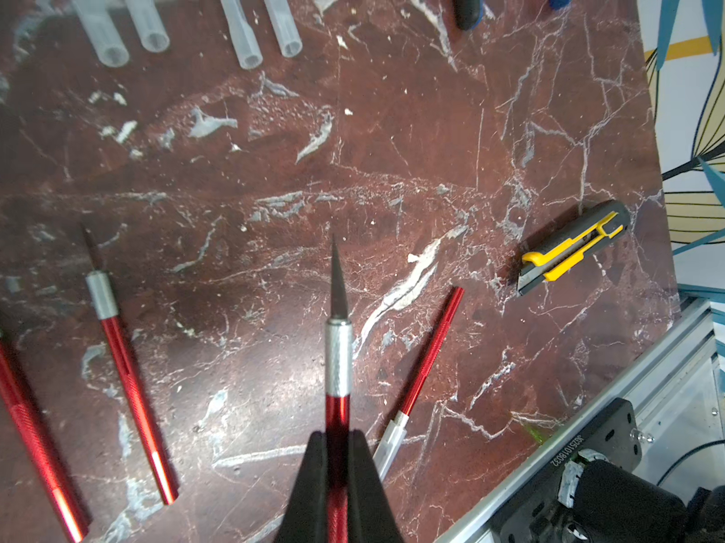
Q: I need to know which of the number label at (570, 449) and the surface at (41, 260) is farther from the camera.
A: the number label at (570, 449)
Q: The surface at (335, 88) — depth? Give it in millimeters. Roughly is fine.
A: 190 millimetres
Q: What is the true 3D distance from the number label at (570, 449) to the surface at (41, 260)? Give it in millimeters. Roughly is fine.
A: 414 millimetres
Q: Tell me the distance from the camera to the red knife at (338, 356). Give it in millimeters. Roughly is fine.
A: 84 millimetres
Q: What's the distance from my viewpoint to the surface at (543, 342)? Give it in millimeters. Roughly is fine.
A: 291 millimetres
